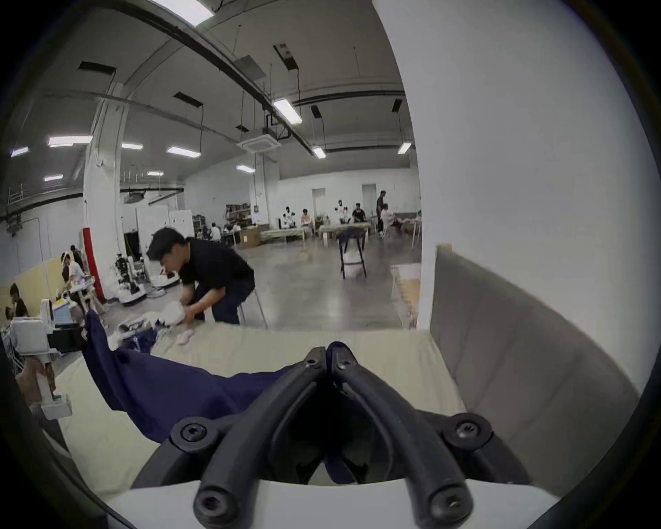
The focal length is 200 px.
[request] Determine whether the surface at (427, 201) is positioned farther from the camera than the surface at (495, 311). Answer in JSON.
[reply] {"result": true}
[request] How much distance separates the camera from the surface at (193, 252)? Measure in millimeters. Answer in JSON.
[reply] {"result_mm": 1028}
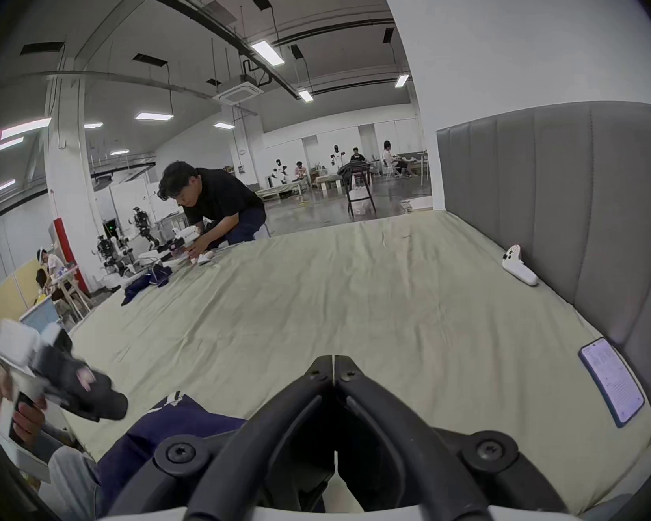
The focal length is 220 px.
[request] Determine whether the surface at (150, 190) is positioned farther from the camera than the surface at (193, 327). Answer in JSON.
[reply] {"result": true}
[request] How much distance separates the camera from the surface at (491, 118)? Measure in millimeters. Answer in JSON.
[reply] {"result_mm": 420}
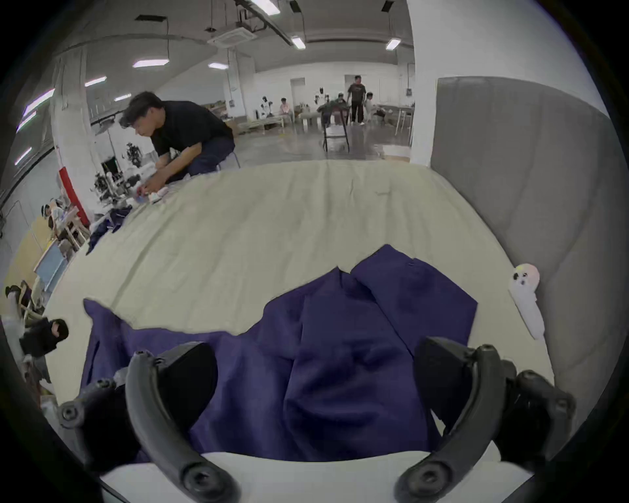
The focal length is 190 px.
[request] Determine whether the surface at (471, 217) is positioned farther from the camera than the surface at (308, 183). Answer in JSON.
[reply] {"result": false}
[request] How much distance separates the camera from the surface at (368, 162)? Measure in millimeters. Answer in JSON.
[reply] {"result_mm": 646}
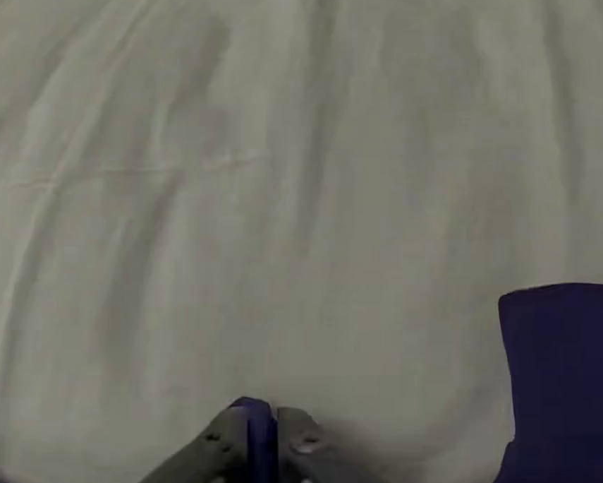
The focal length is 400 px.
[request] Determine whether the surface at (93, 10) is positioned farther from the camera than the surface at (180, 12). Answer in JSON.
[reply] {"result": true}
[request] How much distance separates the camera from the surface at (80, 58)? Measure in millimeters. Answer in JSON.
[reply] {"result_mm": 208}
